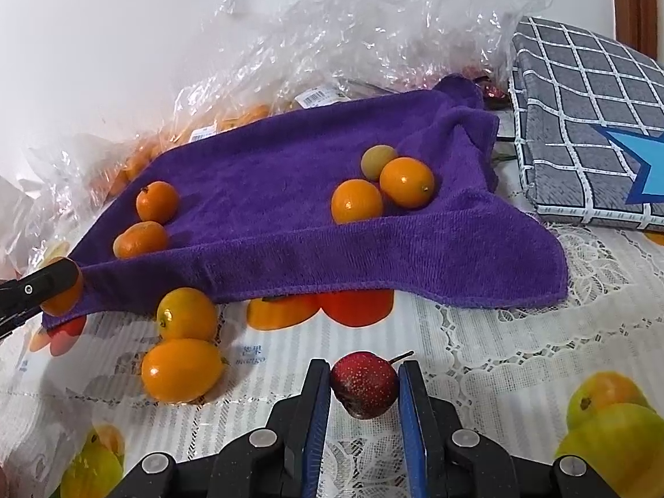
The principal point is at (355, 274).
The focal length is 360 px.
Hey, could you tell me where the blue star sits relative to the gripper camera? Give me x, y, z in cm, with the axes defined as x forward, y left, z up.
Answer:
(19.9, -22.5, 10.9)
